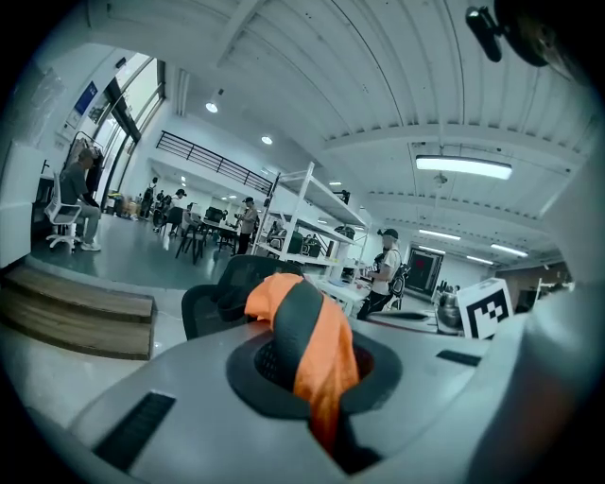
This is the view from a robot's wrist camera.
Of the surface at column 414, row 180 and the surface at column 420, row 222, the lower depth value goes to the surface at column 414, row 180.
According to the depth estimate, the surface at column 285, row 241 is 4 feet from the camera.
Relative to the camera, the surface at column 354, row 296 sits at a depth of 5 feet.
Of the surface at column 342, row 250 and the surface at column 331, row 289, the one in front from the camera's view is the surface at column 331, row 289.
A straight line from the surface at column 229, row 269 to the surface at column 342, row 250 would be 9 feet long.
